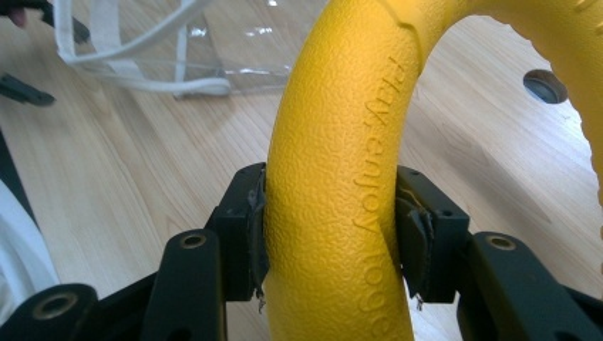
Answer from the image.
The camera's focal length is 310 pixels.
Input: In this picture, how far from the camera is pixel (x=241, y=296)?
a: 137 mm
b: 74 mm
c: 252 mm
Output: b
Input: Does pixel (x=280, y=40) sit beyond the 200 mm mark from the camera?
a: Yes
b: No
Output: a
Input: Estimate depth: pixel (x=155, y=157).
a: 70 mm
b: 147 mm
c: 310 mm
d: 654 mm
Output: c
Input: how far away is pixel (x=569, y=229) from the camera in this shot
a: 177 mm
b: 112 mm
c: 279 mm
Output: c
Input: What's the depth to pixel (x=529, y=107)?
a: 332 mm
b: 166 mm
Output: a
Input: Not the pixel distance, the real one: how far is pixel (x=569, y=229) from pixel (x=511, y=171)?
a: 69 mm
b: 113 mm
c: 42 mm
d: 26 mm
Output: a
